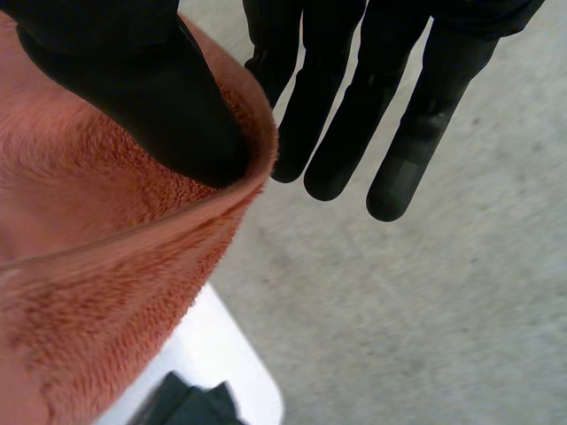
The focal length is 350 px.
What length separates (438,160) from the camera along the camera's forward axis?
2.039 feet

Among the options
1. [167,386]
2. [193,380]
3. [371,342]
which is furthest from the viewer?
[371,342]

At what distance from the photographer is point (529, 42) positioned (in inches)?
22.46

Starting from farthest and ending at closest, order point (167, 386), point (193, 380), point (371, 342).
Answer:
point (371, 342) > point (193, 380) > point (167, 386)

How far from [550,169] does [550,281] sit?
0.638 ft

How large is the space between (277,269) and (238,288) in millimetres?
95

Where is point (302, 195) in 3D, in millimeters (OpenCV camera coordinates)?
(43, -28, 681)

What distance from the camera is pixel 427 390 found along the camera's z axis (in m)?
0.672

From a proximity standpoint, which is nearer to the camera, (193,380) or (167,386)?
(167,386)

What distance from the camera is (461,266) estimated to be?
0.633m

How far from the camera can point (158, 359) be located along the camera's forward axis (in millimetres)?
496

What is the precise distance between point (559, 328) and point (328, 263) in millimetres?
418

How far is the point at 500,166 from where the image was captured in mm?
600

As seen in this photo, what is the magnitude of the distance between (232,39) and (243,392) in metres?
0.661

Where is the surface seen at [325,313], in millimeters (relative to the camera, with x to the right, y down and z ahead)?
(90, 209, 698)

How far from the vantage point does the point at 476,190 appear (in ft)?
2.013

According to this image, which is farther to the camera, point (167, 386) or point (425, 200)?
point (425, 200)

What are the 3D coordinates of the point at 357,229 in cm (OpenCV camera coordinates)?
(14.7, 3.8, 66.6)

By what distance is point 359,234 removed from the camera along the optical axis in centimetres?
66.6

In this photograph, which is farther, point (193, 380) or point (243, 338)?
point (243, 338)

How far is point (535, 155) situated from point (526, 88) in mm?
112

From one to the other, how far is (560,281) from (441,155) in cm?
29.8

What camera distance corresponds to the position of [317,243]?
686 millimetres
